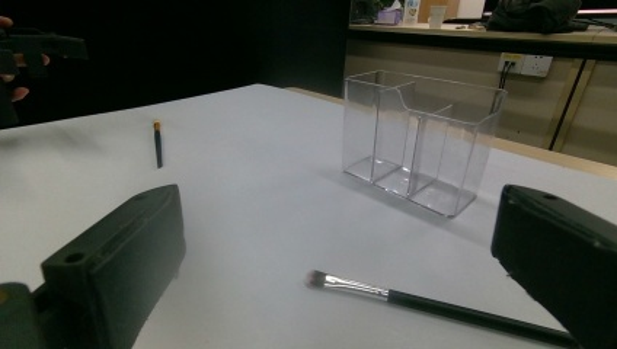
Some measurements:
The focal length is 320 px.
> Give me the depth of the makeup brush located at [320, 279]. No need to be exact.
About 8 in.
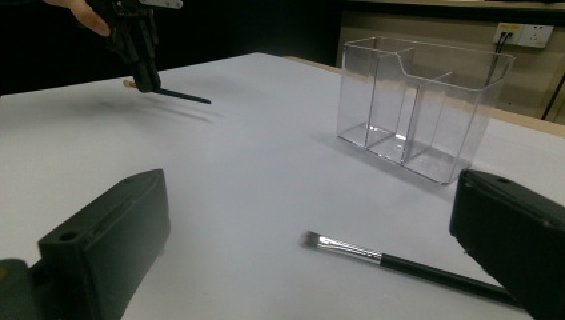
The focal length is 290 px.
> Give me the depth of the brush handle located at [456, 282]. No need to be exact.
About 6 in.
